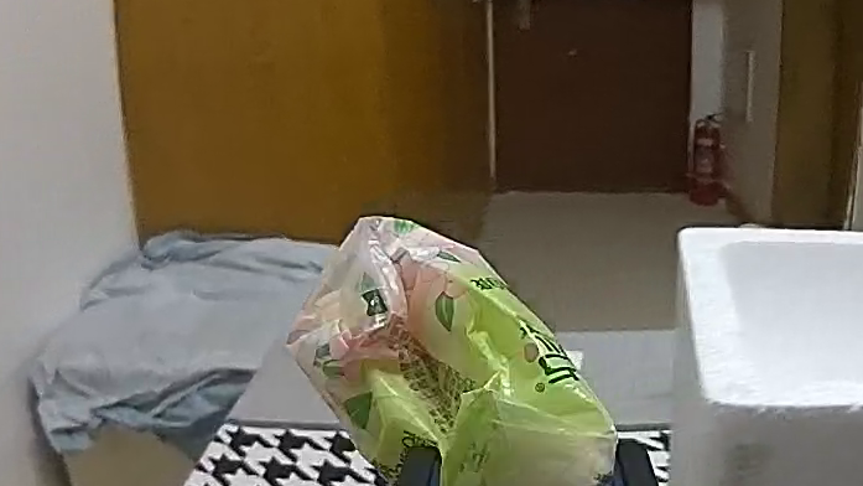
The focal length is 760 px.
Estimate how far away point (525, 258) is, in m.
3.136
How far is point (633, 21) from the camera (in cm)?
380.0
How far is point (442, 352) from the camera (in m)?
0.123
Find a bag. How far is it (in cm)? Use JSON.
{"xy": [417, 345], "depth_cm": 12.5}
